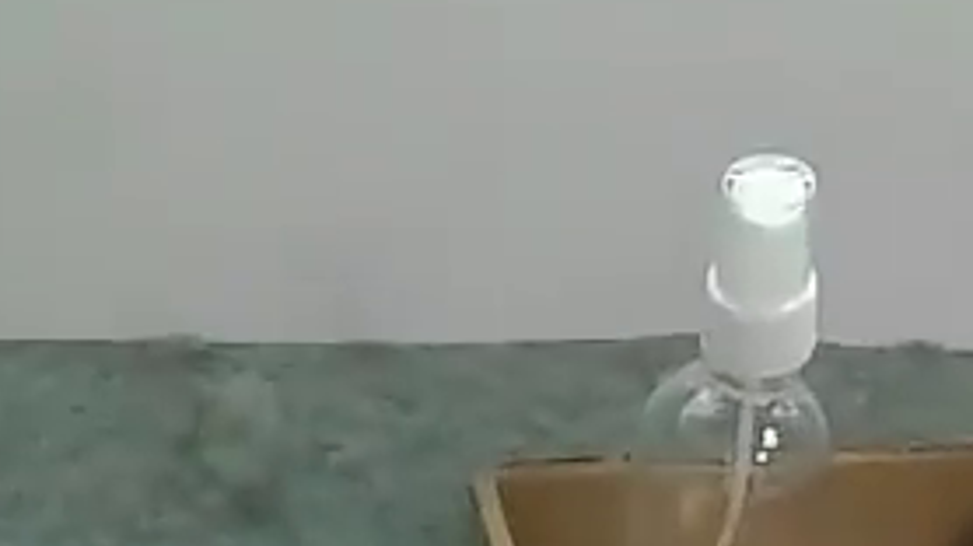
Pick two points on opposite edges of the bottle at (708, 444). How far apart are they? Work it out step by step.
Physical size ≈ 3.8 cm
Edges: (643, 422), (808, 479)
Apparent size = √((808 − 643)² + (479 − 422)²) = 175 px
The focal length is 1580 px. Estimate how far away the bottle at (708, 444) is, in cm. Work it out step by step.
Depth = focal length × physical size / apparent size = 1580 × 3.8 / 175 = 34.3 cm
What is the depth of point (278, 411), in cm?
43.9
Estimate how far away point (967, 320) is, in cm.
52.0
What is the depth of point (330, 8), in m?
0.45
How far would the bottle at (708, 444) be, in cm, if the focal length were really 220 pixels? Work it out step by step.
Depth = focal length × physical size / apparent size = 220 × 3.8 / 175 = 4.8 cm
